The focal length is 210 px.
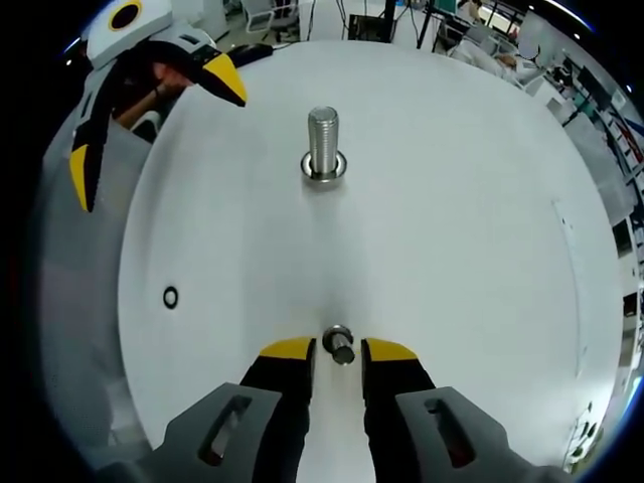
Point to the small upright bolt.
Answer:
(339,345)

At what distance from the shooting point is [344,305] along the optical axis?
141 mm

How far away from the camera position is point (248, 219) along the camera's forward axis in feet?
0.522

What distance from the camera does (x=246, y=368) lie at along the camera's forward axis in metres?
0.124

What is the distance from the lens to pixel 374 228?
0.159 metres

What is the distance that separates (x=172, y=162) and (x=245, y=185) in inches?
4.56

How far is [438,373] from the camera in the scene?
12.4 cm

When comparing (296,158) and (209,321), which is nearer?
(209,321)

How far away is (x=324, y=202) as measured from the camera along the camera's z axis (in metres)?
0.165

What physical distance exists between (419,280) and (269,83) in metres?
0.309

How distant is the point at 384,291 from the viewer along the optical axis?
0.144 meters

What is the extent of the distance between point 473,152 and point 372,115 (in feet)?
0.419

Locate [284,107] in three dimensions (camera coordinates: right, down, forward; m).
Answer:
(-0.053, -0.161, 0.206)

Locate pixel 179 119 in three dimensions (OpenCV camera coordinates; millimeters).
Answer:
(-217, -183, 210)

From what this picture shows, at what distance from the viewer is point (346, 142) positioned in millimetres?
187

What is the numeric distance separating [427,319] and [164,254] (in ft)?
0.731

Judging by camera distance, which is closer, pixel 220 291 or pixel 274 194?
pixel 220 291

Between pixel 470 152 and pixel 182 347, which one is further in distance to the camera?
pixel 470 152
